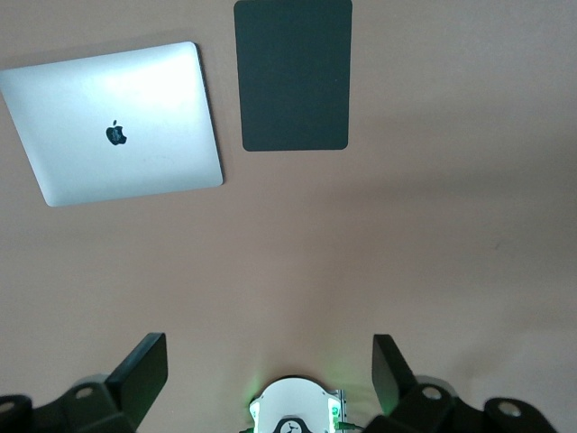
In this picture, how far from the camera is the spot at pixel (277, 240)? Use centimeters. 60.7
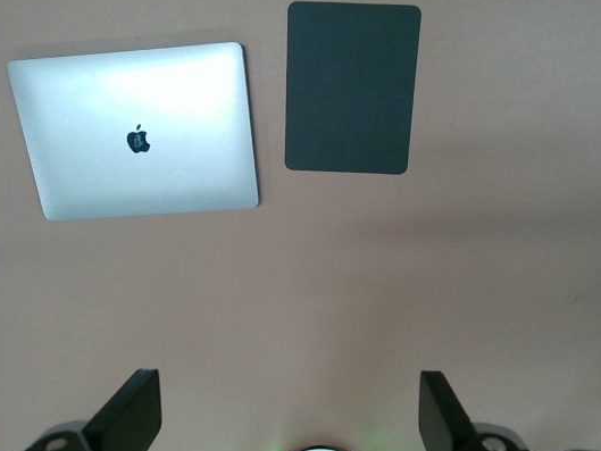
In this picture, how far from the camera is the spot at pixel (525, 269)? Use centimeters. 62.0
